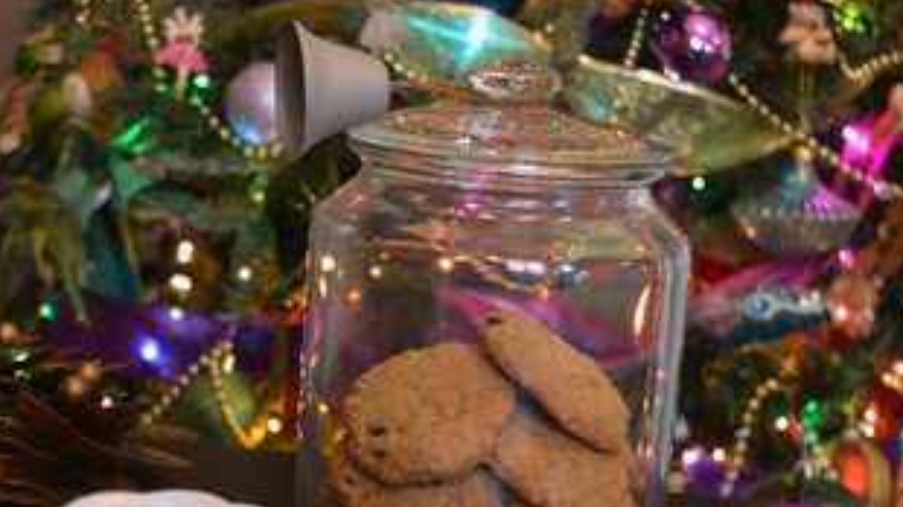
### I want to know how far the glass jar lid is from the camera. I need it in meters. Tell me briefly.
It's 1.050 m away.

### Measure how far the glass cookie jar at [490, 345] and the glass jar lid at [508, 135] are from each other. I need it in meters. Tell me briefly.
About 0.092 m, straight-line.

### Let me know the length of the glass jar lid. I need it in meters. Tell me briefly.
It's about 0.129 m long.

### How far away does the glass cookie jar sit from the point where this was shot? I need it in meters. Tell me briefly.
It's about 1.014 m away.

